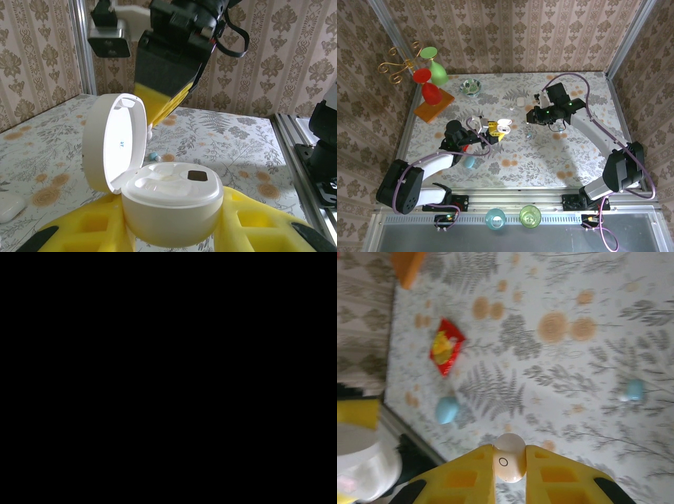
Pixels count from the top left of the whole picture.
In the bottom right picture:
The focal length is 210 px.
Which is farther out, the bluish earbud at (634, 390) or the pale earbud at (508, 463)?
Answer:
The bluish earbud
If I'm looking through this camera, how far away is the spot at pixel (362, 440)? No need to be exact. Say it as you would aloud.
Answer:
Twelve centimetres
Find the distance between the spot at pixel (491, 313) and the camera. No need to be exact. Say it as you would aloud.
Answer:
Thirty-four centimetres
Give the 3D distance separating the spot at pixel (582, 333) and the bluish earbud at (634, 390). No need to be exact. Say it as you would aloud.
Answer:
Nine centimetres
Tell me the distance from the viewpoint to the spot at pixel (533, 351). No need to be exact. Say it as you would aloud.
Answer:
Twenty-nine centimetres
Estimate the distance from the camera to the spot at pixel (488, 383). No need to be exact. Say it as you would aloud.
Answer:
Thirty-five centimetres
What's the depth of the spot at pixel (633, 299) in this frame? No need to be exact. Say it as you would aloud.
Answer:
Twenty-two centimetres
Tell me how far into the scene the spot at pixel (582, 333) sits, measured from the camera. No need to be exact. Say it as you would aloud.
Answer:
Twenty-five centimetres
